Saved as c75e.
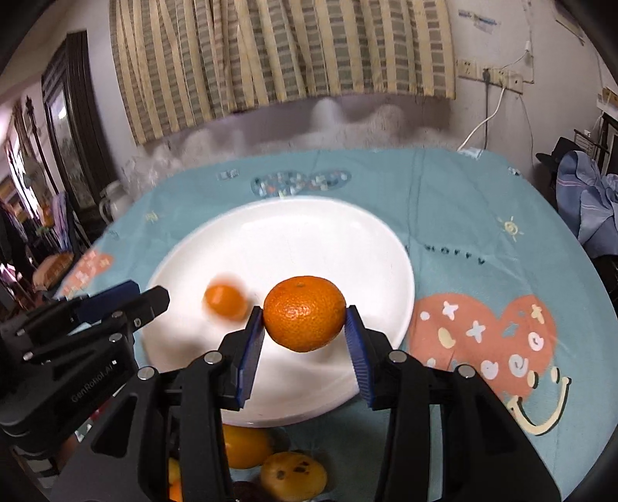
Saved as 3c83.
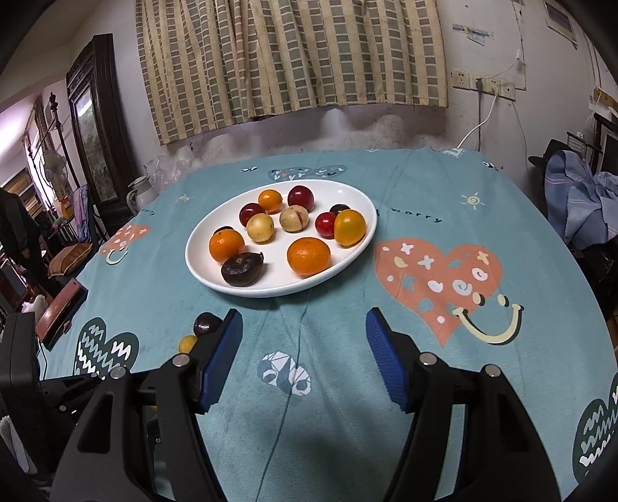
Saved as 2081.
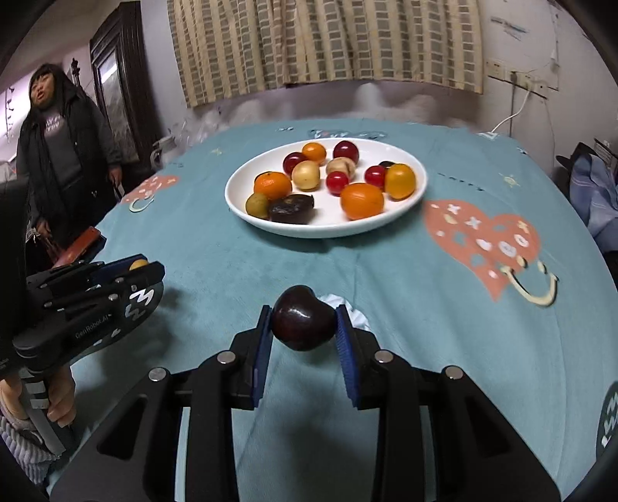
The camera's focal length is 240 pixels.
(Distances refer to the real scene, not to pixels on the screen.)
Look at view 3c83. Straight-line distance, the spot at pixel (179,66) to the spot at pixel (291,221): 1181mm.
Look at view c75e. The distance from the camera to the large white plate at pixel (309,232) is 270mm.
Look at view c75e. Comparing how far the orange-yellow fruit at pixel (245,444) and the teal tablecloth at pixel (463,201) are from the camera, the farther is the teal tablecloth.
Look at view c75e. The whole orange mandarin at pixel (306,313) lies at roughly 106mm from the camera.
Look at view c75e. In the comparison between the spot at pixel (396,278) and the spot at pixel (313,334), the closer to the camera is the spot at pixel (313,334).
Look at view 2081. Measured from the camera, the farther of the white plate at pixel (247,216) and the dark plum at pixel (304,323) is the white plate.
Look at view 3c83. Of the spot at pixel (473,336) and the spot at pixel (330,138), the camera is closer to the spot at pixel (473,336).
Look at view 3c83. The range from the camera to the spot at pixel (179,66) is 785mm.
